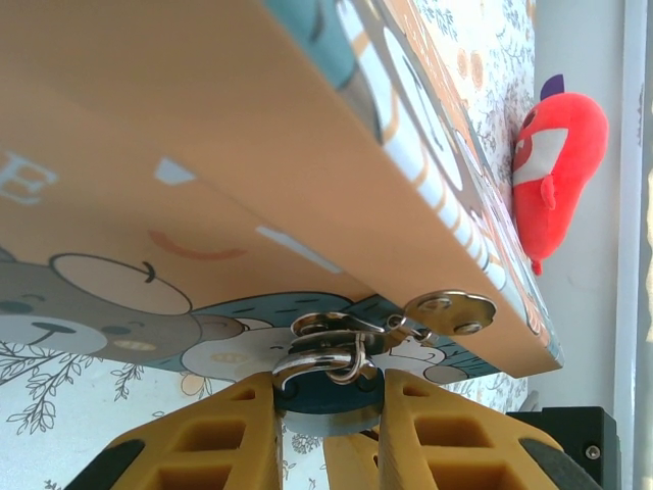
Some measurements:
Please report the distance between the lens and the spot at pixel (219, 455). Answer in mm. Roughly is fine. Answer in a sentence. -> That's 60mm.
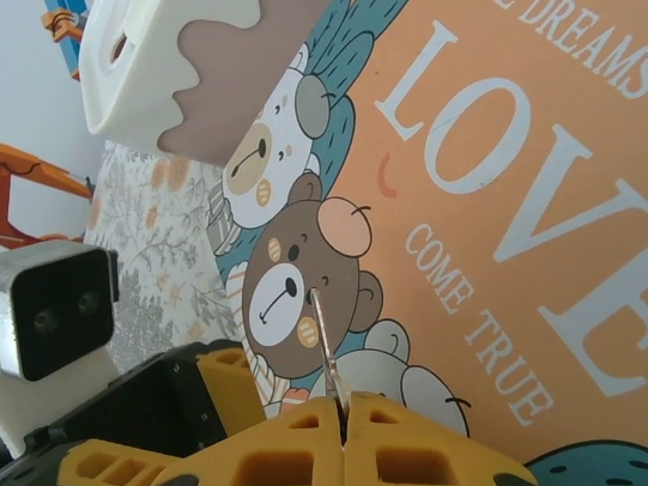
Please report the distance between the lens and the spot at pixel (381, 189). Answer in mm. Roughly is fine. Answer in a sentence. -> That's 111mm.
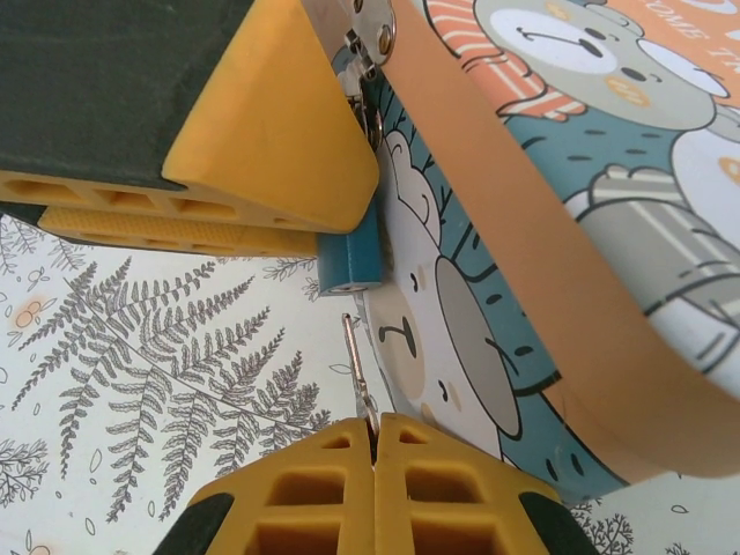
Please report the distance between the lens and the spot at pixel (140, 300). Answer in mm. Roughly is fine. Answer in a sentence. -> That's 205mm.
